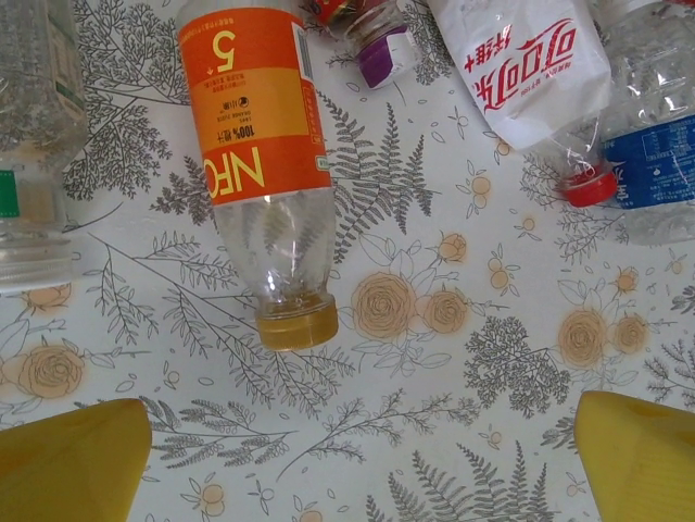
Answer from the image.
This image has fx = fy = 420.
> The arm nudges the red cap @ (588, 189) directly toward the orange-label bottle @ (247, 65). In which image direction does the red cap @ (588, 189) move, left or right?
left
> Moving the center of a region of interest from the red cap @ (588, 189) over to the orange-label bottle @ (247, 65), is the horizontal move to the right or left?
left
